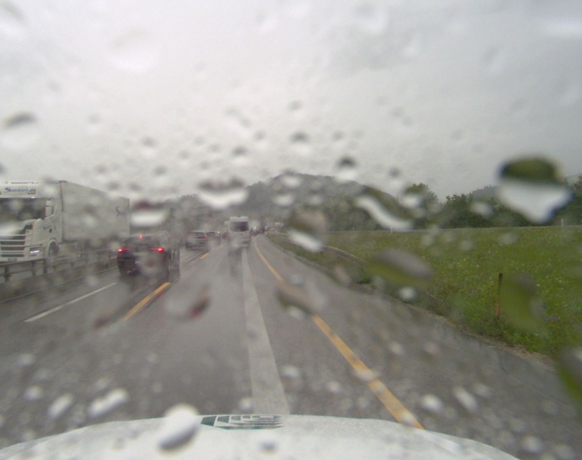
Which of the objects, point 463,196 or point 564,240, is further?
point 463,196

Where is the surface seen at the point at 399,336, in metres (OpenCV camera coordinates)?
(1.45, 1.44, 7.01)

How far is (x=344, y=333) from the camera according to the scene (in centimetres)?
729

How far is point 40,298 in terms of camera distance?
1207cm

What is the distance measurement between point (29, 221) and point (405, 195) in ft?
202

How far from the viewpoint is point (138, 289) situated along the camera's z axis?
51.6 feet

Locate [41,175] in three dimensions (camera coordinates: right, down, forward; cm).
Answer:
(-1168, -251, 2172)

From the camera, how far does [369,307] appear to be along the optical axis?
948 cm

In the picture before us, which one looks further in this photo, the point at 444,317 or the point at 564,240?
the point at 564,240

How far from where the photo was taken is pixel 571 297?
36.4 feet

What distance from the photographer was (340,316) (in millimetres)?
8597

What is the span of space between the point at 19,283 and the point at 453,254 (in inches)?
718

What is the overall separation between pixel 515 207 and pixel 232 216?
116ft

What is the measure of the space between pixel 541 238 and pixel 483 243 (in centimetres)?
277

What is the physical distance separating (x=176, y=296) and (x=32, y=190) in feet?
33.8

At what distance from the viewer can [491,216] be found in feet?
204

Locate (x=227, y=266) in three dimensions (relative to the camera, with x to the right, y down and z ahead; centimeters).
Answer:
(-538, 293, 4017)

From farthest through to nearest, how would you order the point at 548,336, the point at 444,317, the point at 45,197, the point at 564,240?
the point at 564,240
the point at 45,197
the point at 444,317
the point at 548,336

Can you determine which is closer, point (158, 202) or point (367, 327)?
point (367, 327)

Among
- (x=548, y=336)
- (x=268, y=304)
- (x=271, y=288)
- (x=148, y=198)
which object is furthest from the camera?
(x=148, y=198)

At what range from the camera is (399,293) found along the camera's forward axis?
38.0 ft

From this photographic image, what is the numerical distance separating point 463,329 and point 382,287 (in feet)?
15.6

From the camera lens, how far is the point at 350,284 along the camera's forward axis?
47.6 ft
